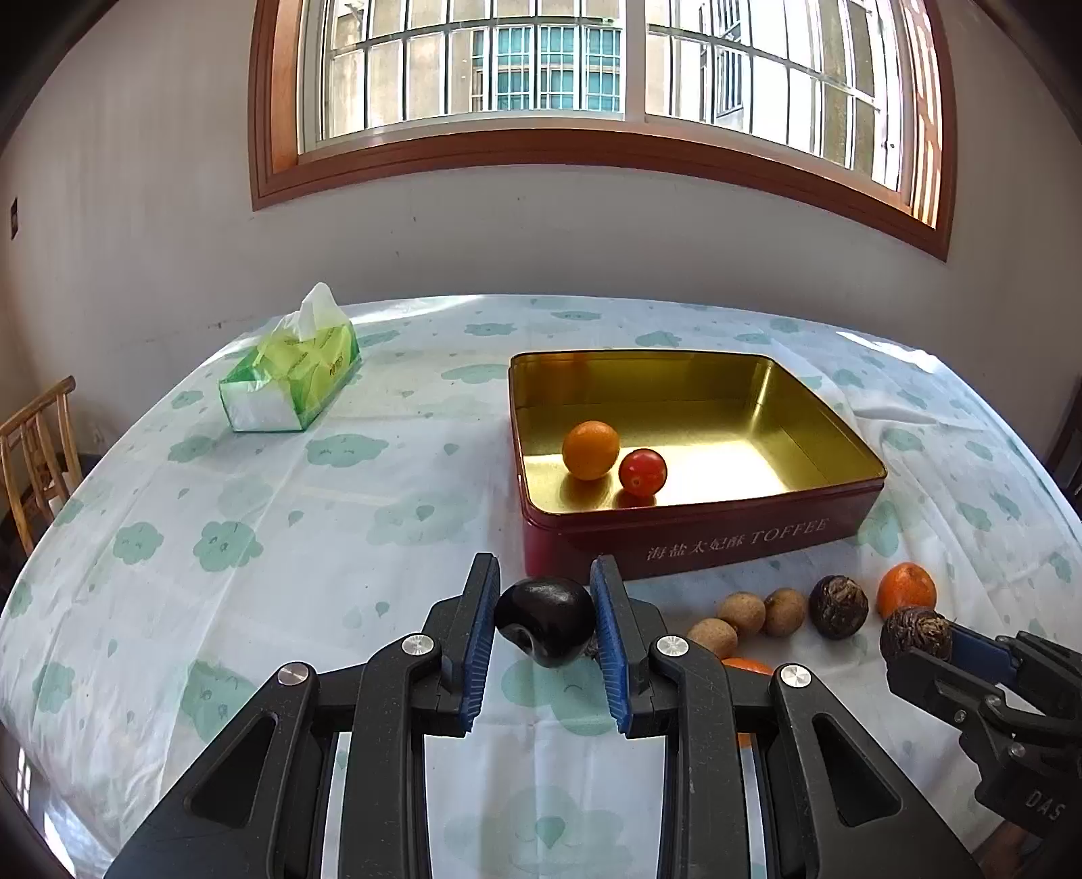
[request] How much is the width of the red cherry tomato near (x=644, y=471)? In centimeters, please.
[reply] roughly 3.0 cm
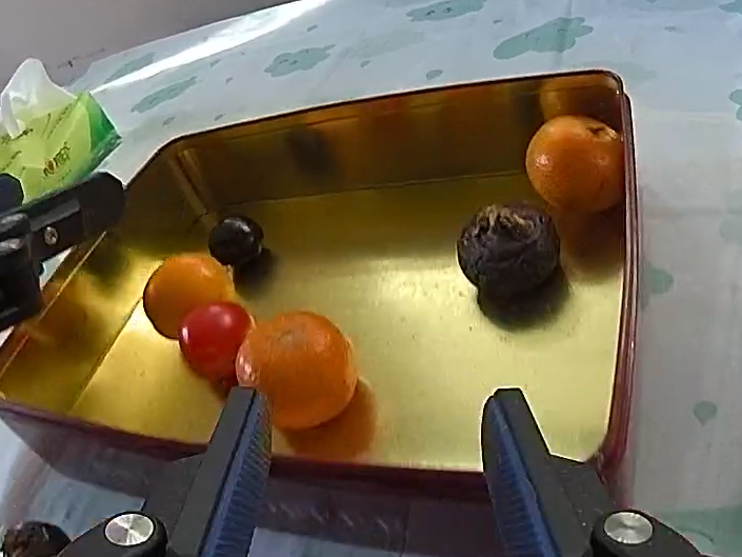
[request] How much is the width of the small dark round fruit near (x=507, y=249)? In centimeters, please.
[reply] roughly 3.7 cm
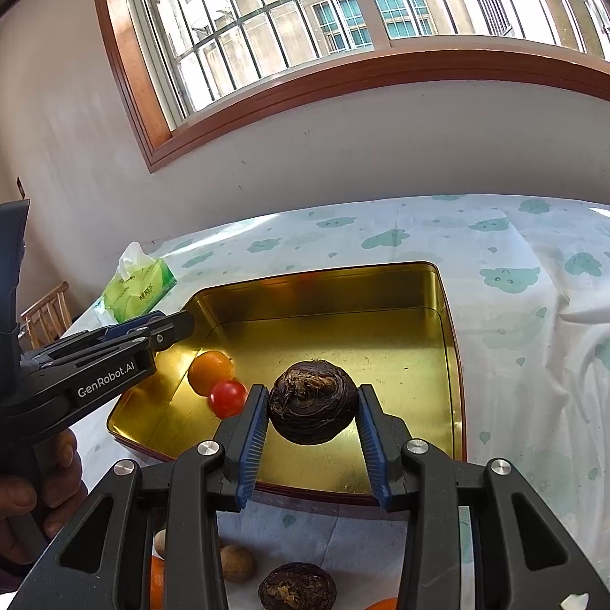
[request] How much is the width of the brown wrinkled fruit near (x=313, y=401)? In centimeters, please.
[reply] roughly 3.6 cm
